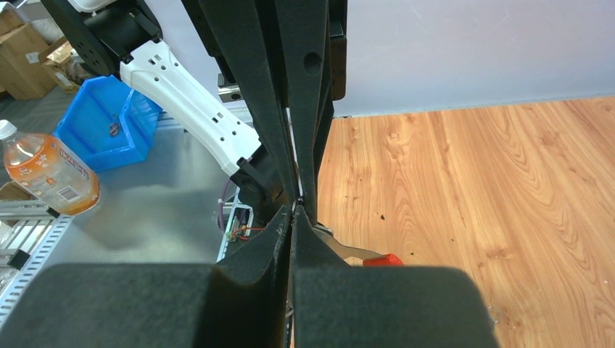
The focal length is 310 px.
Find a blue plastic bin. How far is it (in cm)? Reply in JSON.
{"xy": [107, 104], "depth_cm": 77.6}
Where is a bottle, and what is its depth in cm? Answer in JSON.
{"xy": [43, 166], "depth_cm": 53.0}
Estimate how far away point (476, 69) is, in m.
0.634
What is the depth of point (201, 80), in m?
0.713
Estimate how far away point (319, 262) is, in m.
0.081
